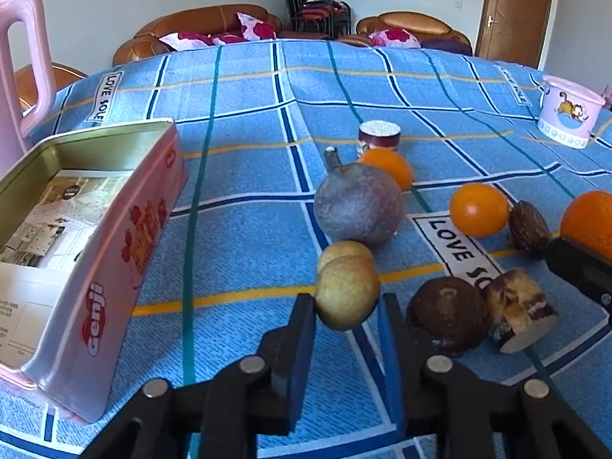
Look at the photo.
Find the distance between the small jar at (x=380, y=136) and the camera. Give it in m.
0.240 m
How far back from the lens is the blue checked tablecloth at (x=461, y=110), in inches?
15.4 in
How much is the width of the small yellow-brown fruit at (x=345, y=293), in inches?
1.0 in
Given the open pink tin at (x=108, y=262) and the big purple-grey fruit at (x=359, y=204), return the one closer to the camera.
the open pink tin
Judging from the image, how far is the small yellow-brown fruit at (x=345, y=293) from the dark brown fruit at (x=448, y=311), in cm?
4.5 cm
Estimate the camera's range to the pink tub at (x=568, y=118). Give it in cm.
35.0 cm
